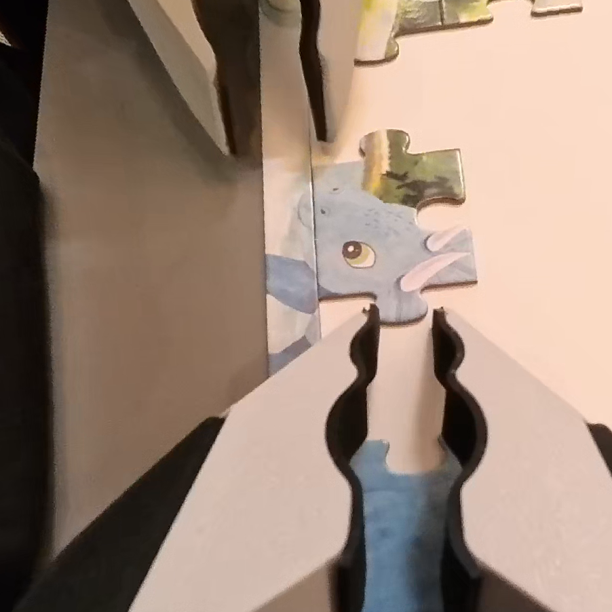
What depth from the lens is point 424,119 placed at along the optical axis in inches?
7.08

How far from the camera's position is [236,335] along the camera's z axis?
16.7cm

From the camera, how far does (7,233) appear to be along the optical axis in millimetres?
182

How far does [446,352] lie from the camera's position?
119mm

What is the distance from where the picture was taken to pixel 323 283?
0.545 feet

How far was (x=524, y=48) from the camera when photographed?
0.595 feet

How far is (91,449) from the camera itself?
164 mm

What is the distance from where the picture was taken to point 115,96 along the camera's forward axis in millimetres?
210

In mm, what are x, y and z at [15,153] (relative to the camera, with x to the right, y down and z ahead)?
(-86, -45, 197)

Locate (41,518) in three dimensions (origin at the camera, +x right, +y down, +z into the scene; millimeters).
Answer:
(-68, 58, 157)

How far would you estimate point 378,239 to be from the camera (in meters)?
0.17
